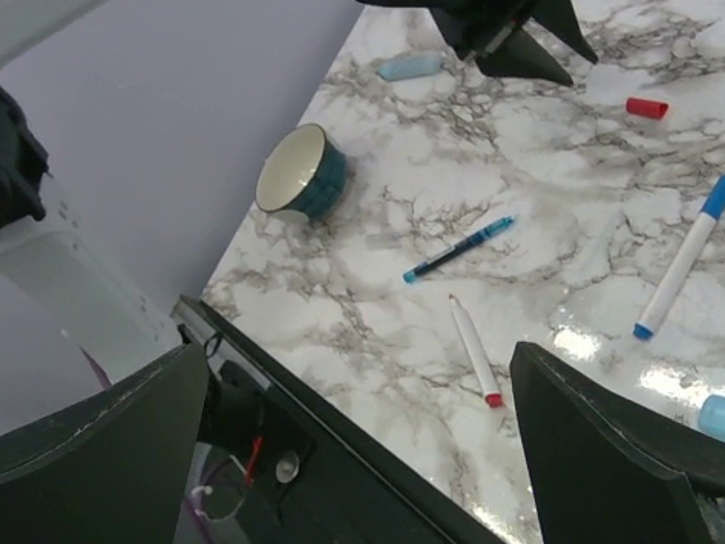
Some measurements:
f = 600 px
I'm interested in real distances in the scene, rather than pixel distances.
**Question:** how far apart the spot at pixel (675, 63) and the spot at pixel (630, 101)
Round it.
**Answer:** I'd say 4 centimeters.

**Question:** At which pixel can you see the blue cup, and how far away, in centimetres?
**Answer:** (301, 172), 67 centimeters

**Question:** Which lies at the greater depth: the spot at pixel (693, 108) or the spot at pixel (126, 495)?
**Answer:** The spot at pixel (693, 108), I'd say.

